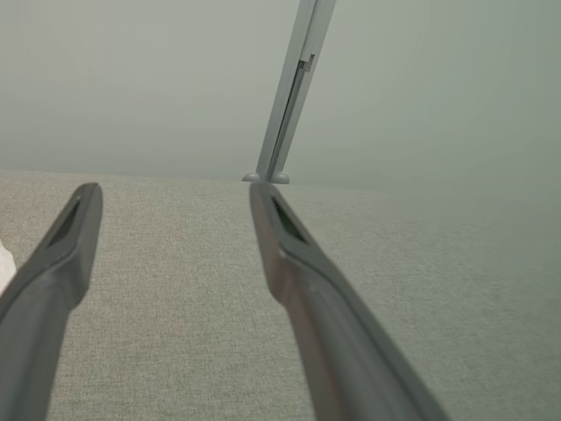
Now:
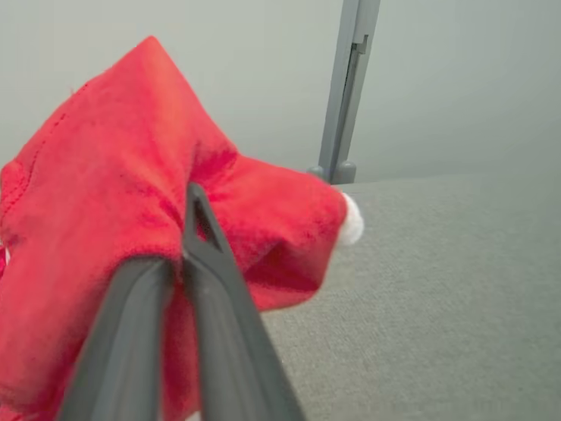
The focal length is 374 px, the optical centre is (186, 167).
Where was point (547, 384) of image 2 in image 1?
[417, 359]
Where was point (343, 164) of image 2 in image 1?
[278, 174]
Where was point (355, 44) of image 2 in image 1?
[301, 61]
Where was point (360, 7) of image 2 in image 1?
[310, 27]
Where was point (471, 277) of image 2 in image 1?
[366, 266]
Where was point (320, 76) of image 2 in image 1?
[266, 86]
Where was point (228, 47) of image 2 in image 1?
[183, 42]
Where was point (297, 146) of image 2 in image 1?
[237, 150]
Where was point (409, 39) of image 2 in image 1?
[350, 65]
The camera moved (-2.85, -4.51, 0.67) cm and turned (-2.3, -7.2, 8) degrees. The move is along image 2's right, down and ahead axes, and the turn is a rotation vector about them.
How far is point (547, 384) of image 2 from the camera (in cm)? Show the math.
Same point in image 1: (417, 359)
Lens distortion: too large to triangulate
Depth by eye ≈ 23.7 cm
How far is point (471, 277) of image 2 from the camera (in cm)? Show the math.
Same point in image 1: (366, 266)
Lens distortion: too large to triangulate
Depth by eye ≈ 32.4 cm
